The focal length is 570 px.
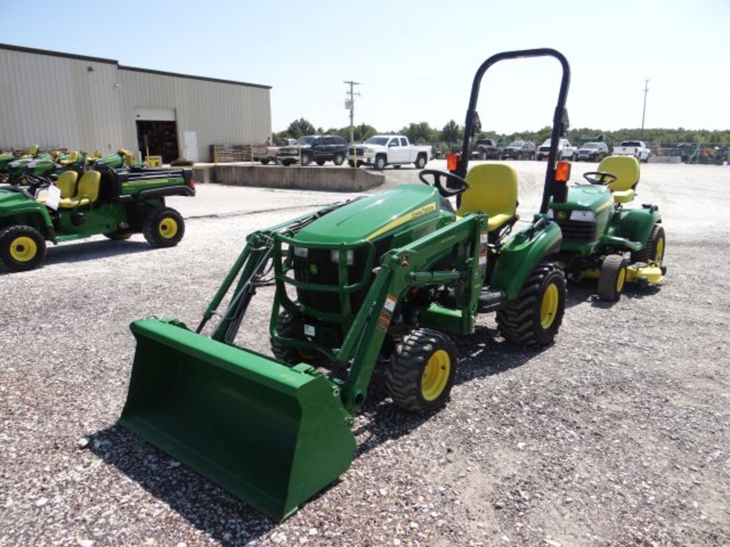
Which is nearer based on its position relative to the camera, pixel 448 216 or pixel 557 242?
pixel 448 216

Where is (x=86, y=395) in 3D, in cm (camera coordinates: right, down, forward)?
(-191, 83, 393)

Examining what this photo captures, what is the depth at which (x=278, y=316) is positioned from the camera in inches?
157

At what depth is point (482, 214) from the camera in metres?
4.12

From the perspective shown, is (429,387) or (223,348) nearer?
(223,348)

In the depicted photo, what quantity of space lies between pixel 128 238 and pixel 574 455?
9.13 meters

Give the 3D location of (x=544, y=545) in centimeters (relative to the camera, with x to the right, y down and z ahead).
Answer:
(78, 119, 250)

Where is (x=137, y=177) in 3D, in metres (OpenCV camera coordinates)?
(-3.66, -1.54, 9.23)

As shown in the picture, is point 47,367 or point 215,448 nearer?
point 215,448

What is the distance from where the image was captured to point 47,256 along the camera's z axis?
8969 mm

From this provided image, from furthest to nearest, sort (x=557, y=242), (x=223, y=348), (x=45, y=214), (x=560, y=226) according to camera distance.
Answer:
(x=45, y=214) > (x=560, y=226) > (x=557, y=242) > (x=223, y=348)

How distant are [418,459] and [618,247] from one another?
5103 mm

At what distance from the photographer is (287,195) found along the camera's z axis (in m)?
18.8

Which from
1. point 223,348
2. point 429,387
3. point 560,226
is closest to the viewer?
point 223,348

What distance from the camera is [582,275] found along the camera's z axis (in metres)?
7.09

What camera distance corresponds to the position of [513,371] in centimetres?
439

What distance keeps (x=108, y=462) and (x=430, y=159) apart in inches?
1172

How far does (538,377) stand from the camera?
4293 millimetres

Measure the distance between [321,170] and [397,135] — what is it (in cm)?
599

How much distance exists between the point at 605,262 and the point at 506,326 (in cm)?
242

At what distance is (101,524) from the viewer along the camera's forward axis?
260 centimetres

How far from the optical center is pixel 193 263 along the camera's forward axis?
27.1 ft

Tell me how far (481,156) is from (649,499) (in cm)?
3995
